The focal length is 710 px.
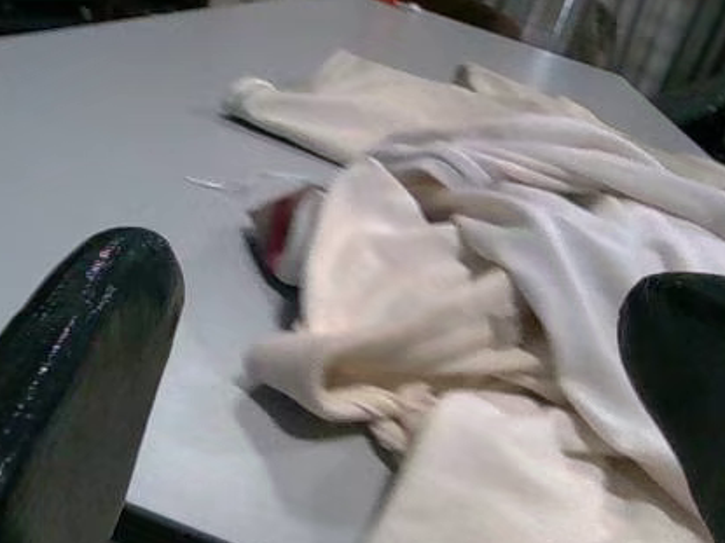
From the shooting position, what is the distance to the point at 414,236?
289 mm

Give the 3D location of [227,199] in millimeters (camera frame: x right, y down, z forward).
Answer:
(-69, -37, 361)

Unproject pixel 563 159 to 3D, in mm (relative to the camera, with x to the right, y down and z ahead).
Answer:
(92, -51, 320)

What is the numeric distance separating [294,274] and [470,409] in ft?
0.310

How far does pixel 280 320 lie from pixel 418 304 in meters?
0.059

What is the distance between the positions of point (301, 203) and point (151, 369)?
0.217m

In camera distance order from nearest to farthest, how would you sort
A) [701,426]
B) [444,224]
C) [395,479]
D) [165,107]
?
1. [701,426]
2. [395,479]
3. [444,224]
4. [165,107]

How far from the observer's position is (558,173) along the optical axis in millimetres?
318

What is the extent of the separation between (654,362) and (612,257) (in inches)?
6.66

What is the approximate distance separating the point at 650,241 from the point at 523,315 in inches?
3.26

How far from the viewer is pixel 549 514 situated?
0.203 metres

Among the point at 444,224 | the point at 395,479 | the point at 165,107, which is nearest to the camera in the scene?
the point at 395,479

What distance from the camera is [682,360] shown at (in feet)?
0.299

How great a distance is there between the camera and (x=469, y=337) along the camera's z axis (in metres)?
0.242

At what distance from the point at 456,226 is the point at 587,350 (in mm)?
83

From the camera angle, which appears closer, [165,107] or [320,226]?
[320,226]

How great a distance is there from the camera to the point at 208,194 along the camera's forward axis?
0.359 metres

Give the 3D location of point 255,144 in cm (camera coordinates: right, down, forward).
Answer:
(-6.7, -8.0, 44.0)

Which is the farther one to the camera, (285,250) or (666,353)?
(285,250)

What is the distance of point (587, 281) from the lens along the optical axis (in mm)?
253

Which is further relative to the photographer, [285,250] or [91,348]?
[285,250]

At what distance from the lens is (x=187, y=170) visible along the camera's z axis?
0.378m

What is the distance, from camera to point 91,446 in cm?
7.2
